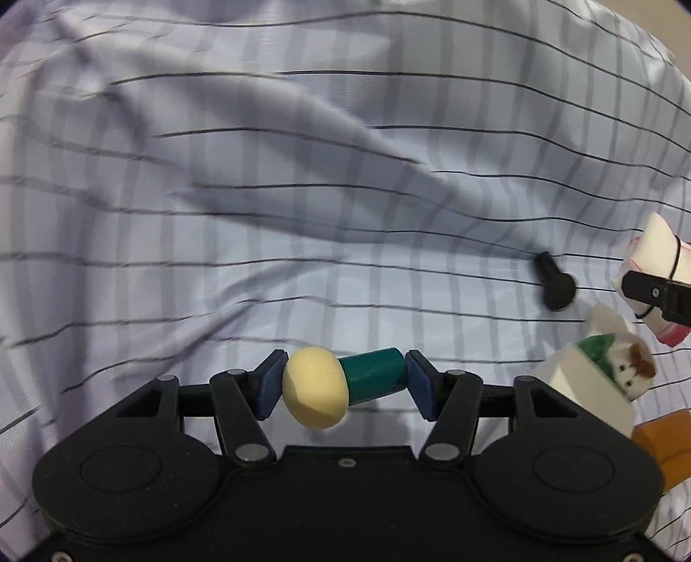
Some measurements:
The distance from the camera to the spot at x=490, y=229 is 0.284 meters.
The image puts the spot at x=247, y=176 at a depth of 0.237 meters.
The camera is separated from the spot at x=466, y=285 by 0.260 meters.
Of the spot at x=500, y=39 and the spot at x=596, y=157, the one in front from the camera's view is the spot at x=500, y=39.
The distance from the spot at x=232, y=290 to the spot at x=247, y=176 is 0.092 meters.
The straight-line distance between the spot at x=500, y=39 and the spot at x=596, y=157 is 0.156 meters.
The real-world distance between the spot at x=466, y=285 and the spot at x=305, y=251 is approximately 0.136 meters.
